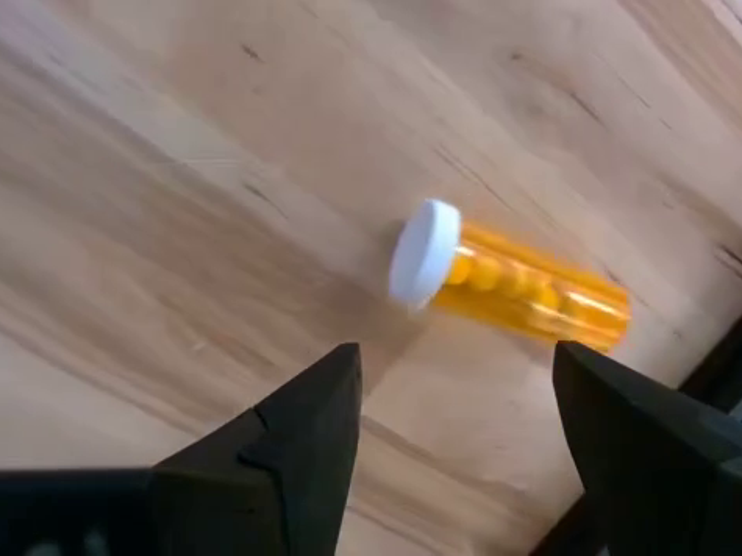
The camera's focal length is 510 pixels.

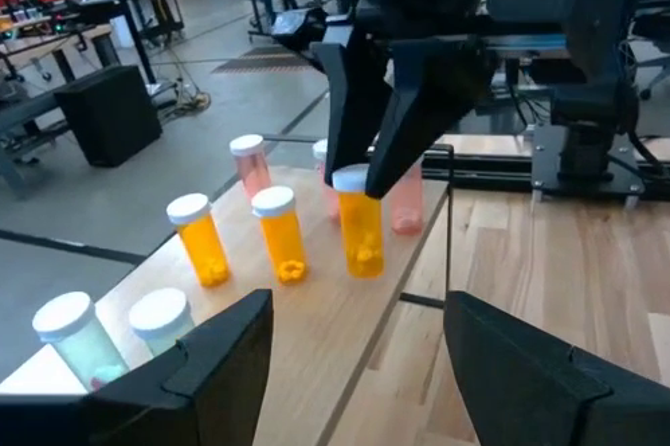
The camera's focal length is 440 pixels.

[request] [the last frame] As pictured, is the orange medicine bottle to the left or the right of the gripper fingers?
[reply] left
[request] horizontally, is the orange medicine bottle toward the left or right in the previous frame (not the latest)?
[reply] right
